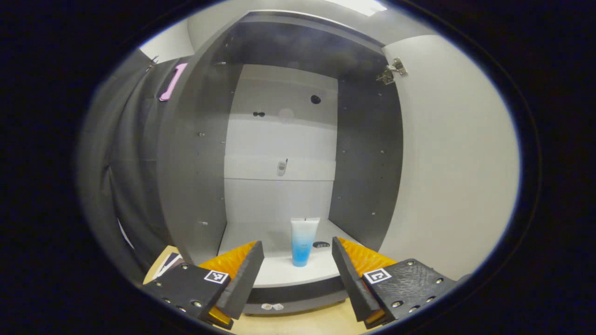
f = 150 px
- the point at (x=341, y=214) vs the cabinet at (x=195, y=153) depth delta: 276 mm
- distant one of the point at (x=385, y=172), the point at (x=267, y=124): the point at (x=267, y=124)
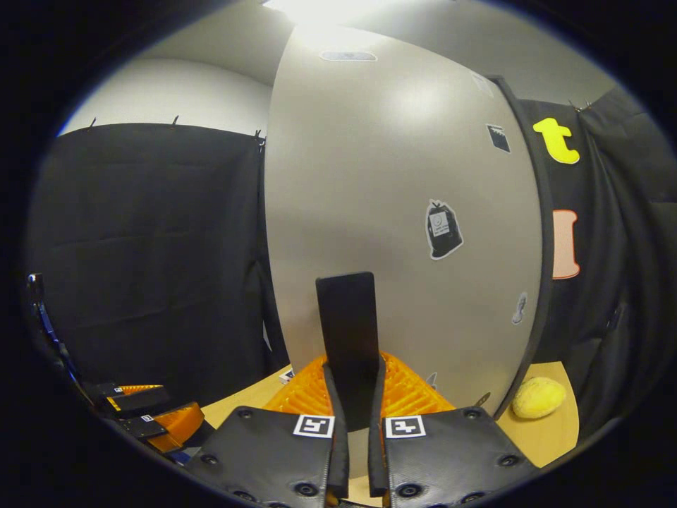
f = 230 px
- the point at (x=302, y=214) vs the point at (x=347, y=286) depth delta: 21 mm
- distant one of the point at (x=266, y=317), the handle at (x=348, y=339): the point at (x=266, y=317)
